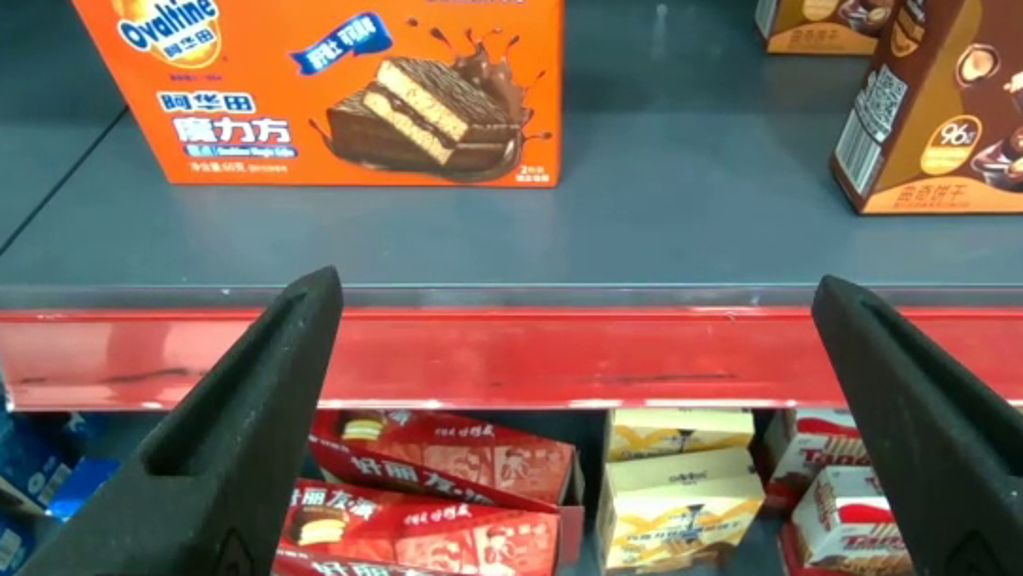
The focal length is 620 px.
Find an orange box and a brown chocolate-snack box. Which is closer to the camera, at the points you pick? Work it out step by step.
Orange box: pixel (312, 76), depth ≈ 26.6 cm
Brown chocolate-snack box: pixel (997, 127), depth ≈ 23.6 cm
Comparison: 23.6 < 26.6
Closer to the camera: brown chocolate-snack box
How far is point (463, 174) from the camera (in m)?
0.293
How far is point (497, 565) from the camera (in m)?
0.496
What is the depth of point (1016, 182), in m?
0.253
